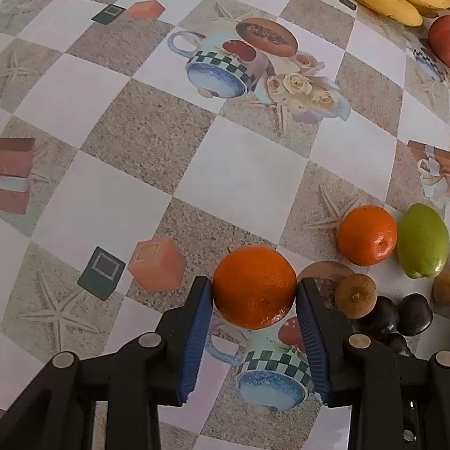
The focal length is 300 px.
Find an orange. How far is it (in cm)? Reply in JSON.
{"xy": [255, 283], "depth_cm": 11.3}
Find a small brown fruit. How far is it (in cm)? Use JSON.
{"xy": [356, 290], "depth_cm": 15.6}
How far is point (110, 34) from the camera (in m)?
0.181
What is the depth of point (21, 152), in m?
0.145
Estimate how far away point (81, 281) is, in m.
0.139
